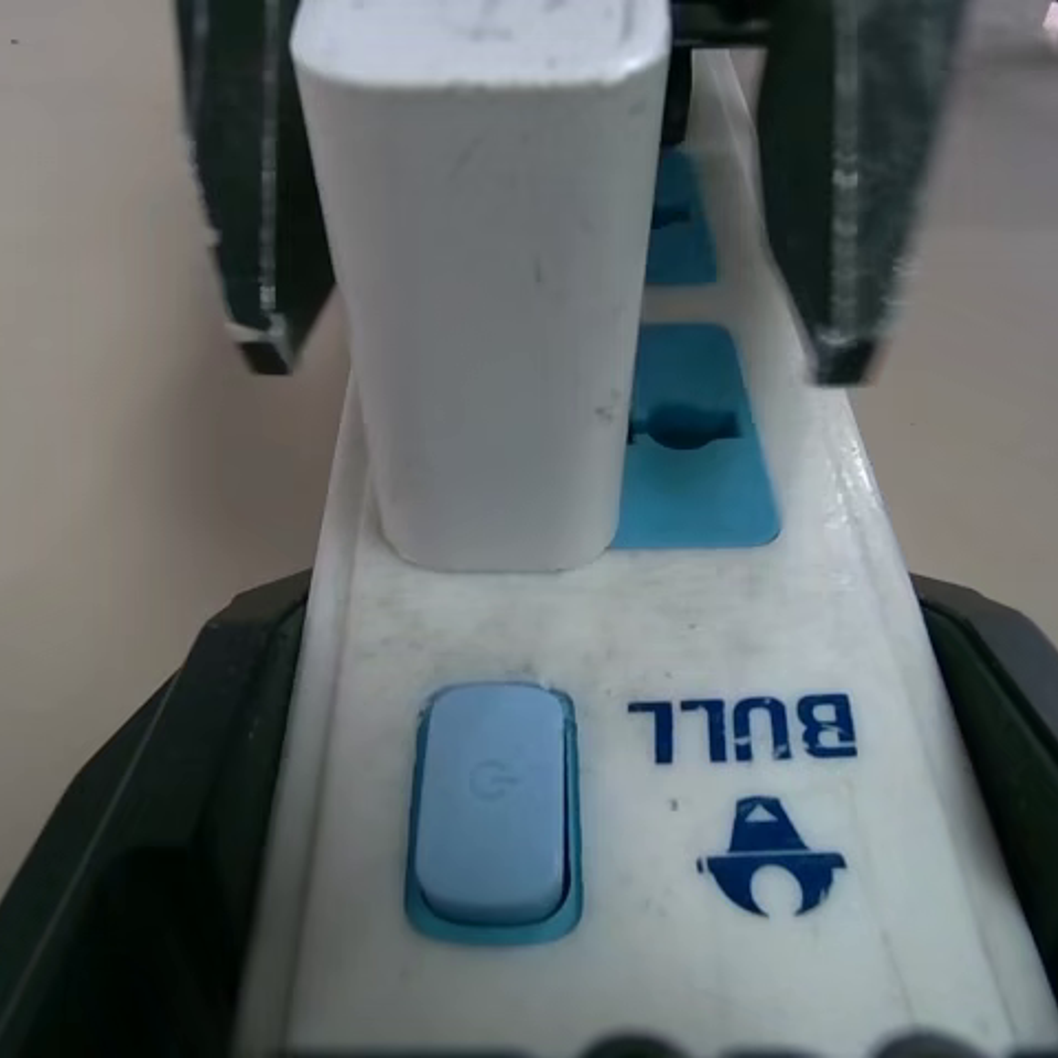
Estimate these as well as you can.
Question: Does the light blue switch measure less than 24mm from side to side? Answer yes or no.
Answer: Yes

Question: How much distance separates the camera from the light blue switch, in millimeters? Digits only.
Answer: 67

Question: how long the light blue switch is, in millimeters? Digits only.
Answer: 19

